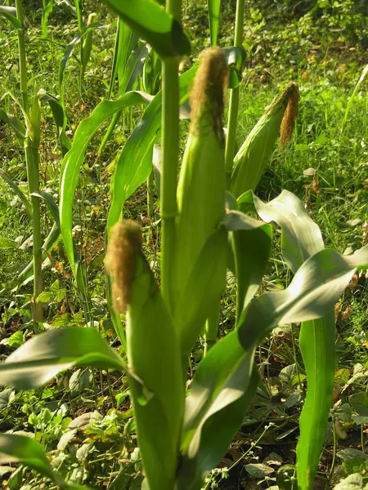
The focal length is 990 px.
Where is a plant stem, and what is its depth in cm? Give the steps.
Position in the image: (35, 226)
Opposite edges: (27, 138), (38, 321)
Span in pixels = sqrt((38 - 27)^2 + (321 - 138)^2) = 183 px
Real span ≈ 29.7 cm
Depth = focal length * real span / span in pixels = 990 * 29.7 / 183 = 160.7 cm
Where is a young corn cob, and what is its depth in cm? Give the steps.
Position in the image: (202, 183)
Opposite edges: (187, 347), (214, 48)
Span in pixels = sqrt((214 - 187)^2 + (347 - 48)^2) = 300 px
Real span ≈ 31.6 cm
Depth = focal length * real span / span in pixels = 990 * 31.6 / 300 = 104.3 cm
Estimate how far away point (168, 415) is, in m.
1.065
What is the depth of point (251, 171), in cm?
132.2
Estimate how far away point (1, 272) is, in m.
1.840
